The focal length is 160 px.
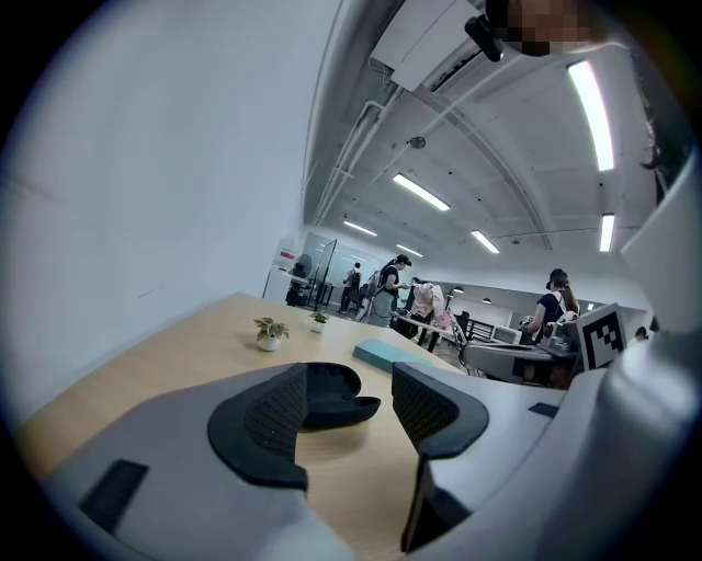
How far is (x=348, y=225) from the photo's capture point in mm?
5426

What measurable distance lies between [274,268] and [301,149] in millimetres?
1466

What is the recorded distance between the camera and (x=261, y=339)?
13.72 inches

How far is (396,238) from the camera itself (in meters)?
5.546

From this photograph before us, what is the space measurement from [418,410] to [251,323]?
0.572 metres

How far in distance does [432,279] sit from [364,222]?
312.4 centimetres

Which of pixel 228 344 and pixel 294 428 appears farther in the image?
pixel 228 344

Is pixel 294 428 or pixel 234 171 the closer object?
pixel 294 428

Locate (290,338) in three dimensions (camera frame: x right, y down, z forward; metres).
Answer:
(-0.200, 0.189, 0.506)

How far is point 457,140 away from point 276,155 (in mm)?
2917

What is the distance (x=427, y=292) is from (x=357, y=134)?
2341 mm

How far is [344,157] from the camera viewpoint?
2.230 meters

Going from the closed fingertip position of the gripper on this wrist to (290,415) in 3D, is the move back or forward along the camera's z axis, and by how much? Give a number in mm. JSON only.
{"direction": "back", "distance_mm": 40}

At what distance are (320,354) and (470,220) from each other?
527.6 centimetres

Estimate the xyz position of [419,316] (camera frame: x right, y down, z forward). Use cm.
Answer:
(102.0, 54.1, 235.4)

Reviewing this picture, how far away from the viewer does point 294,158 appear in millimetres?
1214

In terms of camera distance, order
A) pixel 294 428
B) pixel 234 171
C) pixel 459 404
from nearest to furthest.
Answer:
pixel 459 404, pixel 294 428, pixel 234 171

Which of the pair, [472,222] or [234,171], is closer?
[234,171]

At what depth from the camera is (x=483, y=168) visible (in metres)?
2.227

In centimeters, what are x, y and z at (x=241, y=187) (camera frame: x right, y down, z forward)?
(-46.8, -39.5, 57.8)

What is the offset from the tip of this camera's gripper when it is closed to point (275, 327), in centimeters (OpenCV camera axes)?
(-19.5, 6.3, 27.0)

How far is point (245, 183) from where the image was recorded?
592mm

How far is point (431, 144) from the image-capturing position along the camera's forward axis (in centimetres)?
226.2

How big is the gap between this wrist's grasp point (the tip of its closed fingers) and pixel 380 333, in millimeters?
864

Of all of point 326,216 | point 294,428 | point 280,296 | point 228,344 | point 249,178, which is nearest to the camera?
point 294,428

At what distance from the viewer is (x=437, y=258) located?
567.6 cm

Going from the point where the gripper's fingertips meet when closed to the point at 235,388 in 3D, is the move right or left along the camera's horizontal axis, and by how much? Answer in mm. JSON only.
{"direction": "left", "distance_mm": 56}
